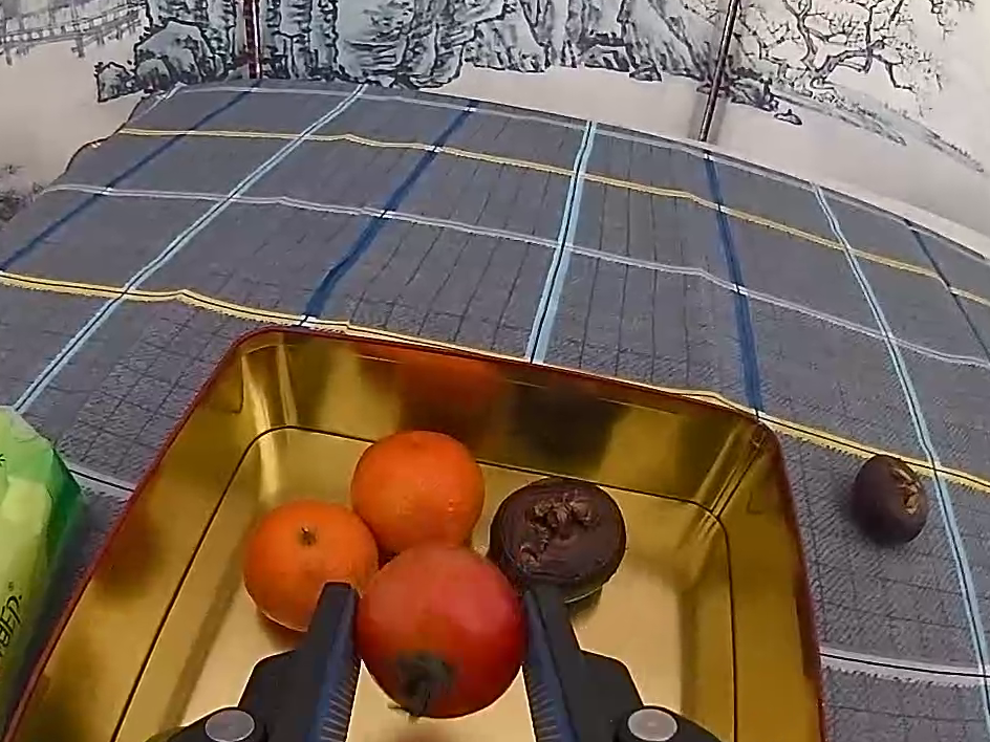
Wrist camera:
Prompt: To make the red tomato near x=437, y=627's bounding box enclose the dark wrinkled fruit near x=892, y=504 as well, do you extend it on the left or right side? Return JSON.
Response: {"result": "right"}

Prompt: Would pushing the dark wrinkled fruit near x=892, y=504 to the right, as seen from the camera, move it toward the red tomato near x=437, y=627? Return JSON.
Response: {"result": "no"}

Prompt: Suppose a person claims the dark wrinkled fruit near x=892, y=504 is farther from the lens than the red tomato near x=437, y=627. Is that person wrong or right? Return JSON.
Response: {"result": "right"}

